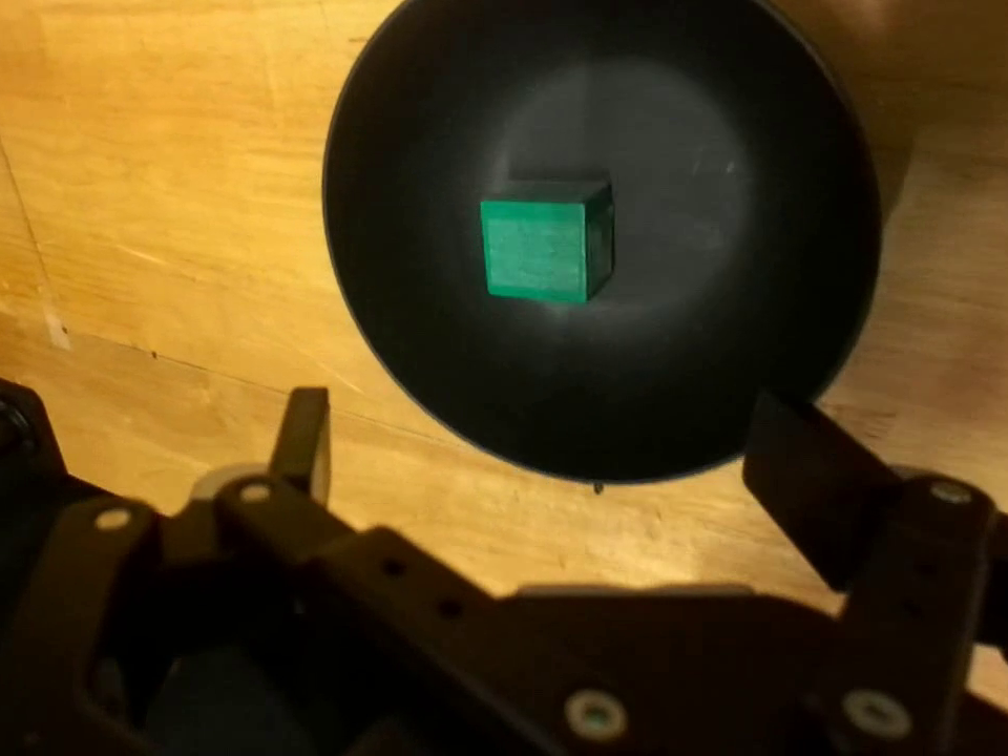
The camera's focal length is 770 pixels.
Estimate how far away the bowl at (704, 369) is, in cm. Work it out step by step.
Real size ~ 18.2 cm
Edge pixels: (328, 242), (880, 242)
Apparent size = 880 - 328 = 552 px
Depth = focal length * real size / apparent size = 770 * 18.2 / 552 = 25.4 cm
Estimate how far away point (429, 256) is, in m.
0.317
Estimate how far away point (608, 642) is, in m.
0.084
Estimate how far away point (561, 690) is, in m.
0.069
